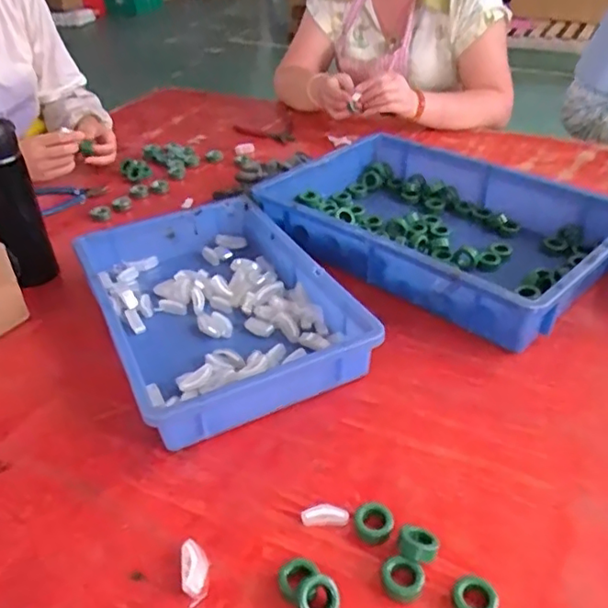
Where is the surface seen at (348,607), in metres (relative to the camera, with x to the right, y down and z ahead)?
(0.032, 0.217, 0.428)

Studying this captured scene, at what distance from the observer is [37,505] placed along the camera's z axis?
513mm

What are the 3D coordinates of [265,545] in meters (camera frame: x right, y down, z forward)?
(-0.030, 0.190, 0.472)

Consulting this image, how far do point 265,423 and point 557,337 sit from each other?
1.099ft

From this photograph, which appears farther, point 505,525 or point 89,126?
point 89,126

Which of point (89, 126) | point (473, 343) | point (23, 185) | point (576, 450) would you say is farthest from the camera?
point (89, 126)

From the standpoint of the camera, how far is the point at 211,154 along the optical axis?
1.091 meters

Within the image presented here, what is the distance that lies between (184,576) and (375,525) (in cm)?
15.4

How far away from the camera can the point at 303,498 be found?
1.646 ft

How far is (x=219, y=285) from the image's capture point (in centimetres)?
73.9

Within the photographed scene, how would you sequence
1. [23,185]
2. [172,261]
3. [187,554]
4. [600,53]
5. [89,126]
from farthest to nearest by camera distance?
[600,53]
[89,126]
[172,261]
[23,185]
[187,554]

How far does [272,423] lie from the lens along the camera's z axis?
579 mm

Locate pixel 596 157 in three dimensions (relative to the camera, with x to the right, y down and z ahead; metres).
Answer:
(0.517, -0.259, 1.058)

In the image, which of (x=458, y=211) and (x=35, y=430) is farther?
(x=458, y=211)

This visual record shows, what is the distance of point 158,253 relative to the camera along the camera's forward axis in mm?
835

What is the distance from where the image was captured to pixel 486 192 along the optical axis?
868 mm

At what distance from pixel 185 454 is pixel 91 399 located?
5.04 inches

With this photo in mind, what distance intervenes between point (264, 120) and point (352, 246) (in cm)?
65.1

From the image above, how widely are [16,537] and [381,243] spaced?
18.19 inches

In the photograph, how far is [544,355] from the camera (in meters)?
0.639

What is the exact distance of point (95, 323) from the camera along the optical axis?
2.350 ft

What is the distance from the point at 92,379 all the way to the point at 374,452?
12.09 inches

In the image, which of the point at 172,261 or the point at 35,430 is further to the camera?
the point at 172,261
